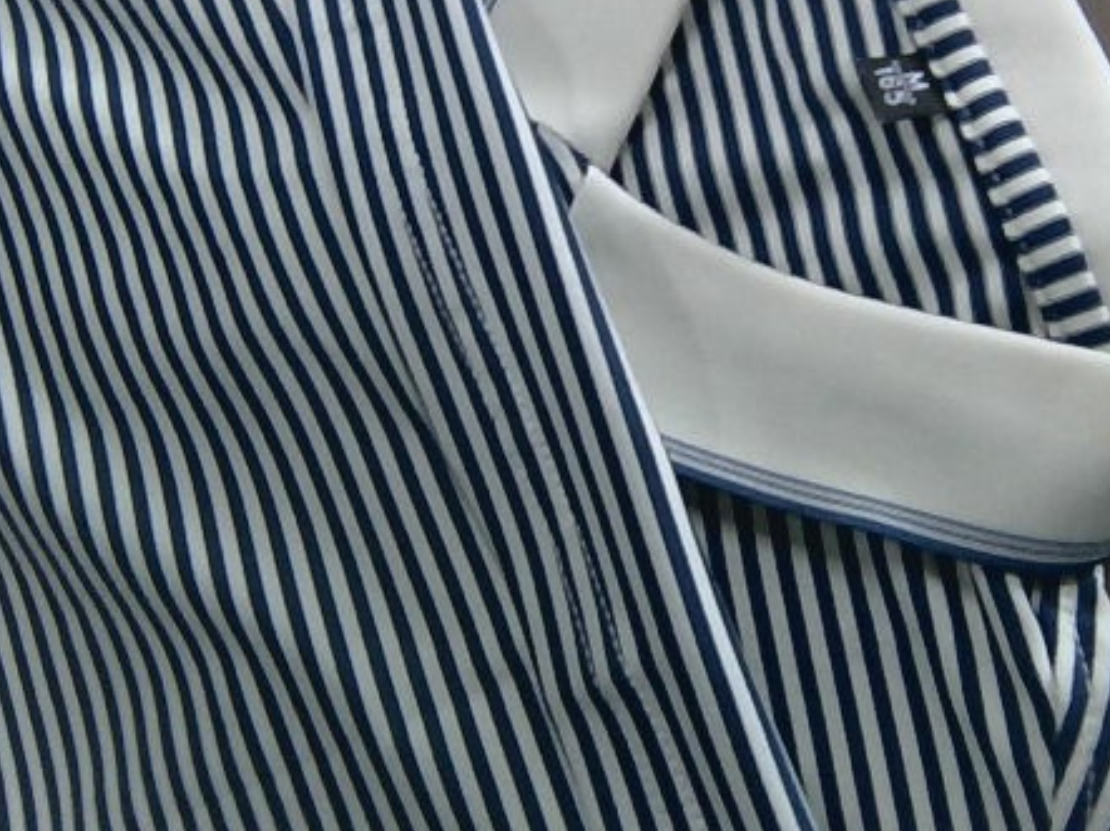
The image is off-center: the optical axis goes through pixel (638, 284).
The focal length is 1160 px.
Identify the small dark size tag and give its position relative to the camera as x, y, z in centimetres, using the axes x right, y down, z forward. (4.9, -3.7, 21.9)
